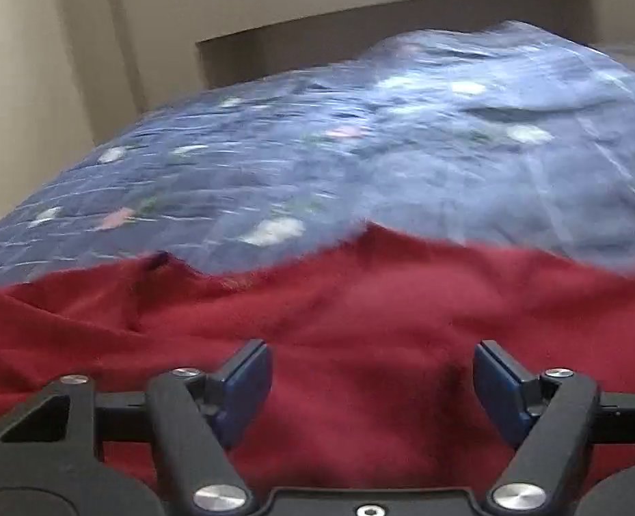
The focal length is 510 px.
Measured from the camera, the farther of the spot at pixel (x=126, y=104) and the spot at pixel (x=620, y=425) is the spot at pixel (x=126, y=104).
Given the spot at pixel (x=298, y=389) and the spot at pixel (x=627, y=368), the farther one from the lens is the spot at pixel (x=298, y=389).
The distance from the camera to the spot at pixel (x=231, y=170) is 60 cm.
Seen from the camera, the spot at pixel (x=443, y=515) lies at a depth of 5 cm.
